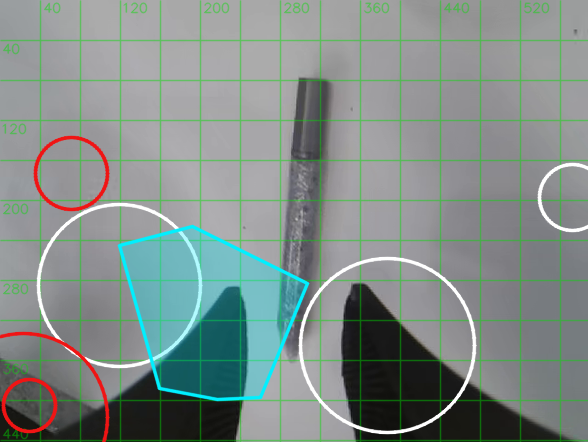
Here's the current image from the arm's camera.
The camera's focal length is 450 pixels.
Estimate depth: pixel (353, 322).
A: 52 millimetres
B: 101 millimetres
B: 101 millimetres
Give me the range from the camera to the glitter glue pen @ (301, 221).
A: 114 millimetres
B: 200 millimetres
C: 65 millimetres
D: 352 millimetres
B: 200 millimetres
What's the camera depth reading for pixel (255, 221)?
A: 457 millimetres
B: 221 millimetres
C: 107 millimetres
B: 221 millimetres
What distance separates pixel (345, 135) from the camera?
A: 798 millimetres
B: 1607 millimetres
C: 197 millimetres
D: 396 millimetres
C: 197 millimetres
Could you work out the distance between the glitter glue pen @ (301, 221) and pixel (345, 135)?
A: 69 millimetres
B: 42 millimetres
B: 42 millimetres
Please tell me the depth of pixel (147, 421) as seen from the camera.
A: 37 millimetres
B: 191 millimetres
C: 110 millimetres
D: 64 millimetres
D: 64 millimetres
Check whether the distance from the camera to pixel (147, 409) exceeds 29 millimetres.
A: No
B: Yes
B: Yes
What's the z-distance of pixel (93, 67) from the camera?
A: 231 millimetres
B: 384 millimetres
A: 231 millimetres
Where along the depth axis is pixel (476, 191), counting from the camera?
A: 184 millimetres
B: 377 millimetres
A: 184 millimetres
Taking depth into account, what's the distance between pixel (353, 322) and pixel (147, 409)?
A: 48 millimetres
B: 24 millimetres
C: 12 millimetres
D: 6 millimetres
A: 48 millimetres
